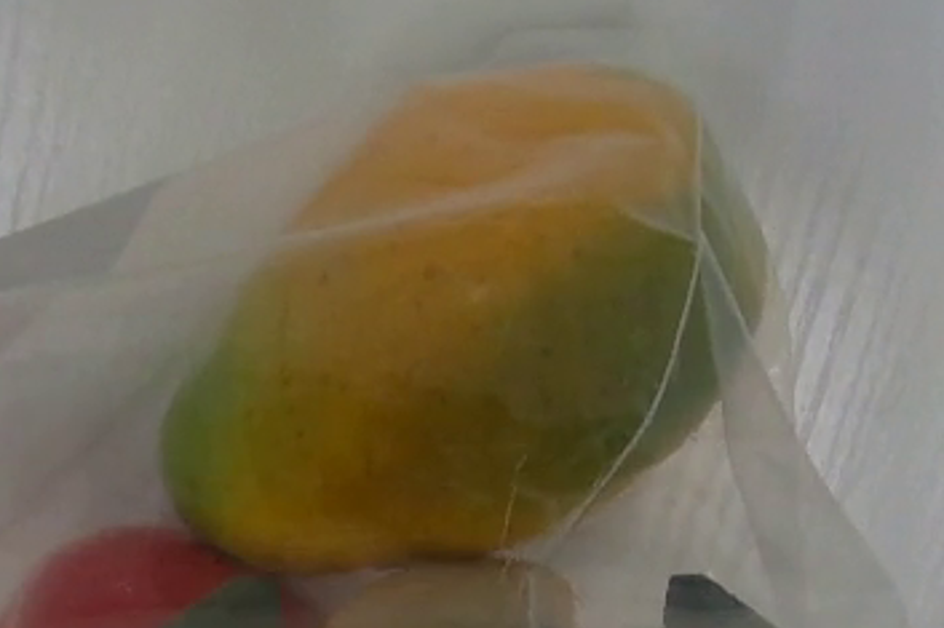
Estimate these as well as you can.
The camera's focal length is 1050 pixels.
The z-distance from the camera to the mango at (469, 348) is 152 mm.
